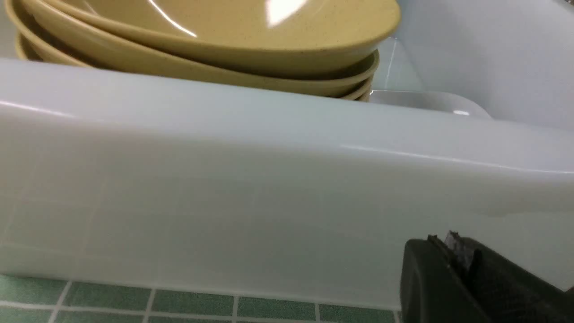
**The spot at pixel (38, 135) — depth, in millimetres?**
119

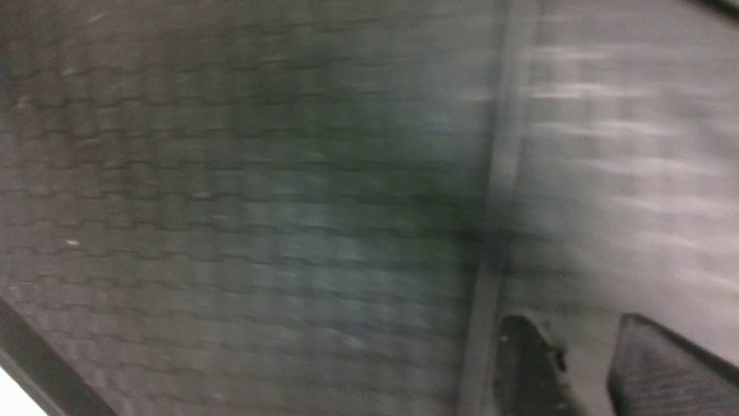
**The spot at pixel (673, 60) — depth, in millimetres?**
147

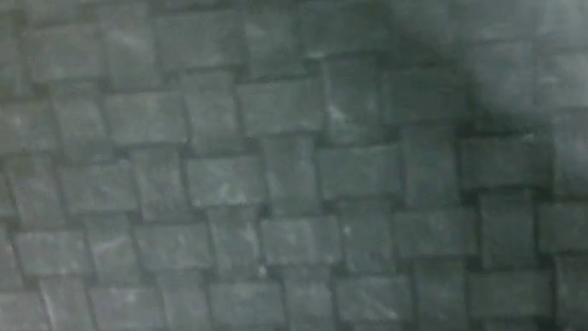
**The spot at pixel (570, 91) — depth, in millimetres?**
105

